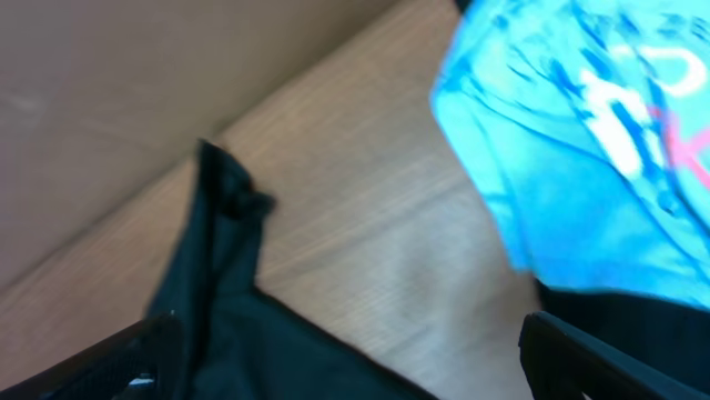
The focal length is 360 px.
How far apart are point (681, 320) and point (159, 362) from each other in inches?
10.76

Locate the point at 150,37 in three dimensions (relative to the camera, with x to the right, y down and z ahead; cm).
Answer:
(-14.9, -11.9, 26.3)

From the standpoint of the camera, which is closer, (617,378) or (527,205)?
(617,378)

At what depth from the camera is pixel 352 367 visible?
0.293 m

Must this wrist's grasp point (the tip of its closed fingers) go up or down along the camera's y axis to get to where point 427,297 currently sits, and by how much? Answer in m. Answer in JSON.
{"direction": "down", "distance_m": 0.043}

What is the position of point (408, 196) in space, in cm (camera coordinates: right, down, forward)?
(4.8, -0.2, 30.0)

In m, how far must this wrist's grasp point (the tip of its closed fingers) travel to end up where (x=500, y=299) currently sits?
0.207

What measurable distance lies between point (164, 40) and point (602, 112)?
12.49 inches

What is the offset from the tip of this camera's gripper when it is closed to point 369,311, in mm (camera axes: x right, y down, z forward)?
(15, 58, 201)

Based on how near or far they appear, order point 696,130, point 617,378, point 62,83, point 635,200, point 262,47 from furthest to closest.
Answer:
point 262,47 > point 62,83 > point 635,200 > point 696,130 > point 617,378

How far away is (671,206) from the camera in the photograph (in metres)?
0.214

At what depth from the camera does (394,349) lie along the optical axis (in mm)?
285

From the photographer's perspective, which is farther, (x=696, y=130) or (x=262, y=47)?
(x=262, y=47)

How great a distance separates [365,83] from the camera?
329mm

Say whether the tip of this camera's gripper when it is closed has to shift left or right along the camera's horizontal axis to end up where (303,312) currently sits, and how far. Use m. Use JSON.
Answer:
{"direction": "left", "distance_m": 0.042}

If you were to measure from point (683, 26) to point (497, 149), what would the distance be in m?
0.130

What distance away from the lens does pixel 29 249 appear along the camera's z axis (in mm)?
406

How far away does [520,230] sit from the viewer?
0.261 m

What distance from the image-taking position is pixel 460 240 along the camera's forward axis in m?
0.281

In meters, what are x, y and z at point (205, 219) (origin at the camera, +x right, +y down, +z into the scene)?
(-0.144, 0.021, 0.354)

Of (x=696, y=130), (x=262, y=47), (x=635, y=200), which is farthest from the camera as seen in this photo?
(x=262, y=47)

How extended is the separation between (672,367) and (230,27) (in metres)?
0.381

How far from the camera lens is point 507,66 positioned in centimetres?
27.3

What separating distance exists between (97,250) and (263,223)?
224mm

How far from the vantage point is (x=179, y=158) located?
0.390m

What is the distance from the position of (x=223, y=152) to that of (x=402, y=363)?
0.850 feet

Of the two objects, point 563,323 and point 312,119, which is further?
point 312,119
